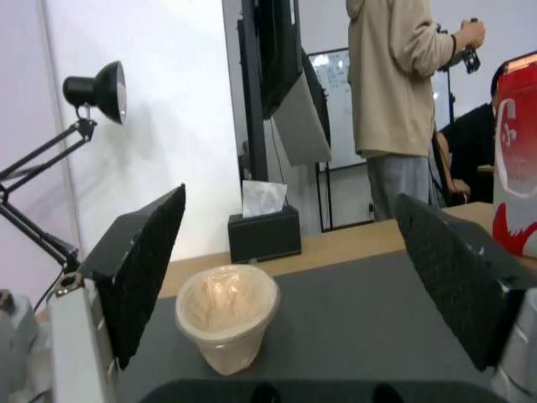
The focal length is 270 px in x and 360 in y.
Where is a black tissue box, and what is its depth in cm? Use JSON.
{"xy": [267, 237], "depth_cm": 75.3}
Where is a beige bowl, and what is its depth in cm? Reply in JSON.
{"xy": [226, 305], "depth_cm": 47.9}
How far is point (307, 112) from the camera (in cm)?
188.1
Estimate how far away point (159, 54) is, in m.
0.85
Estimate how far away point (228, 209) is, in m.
0.91
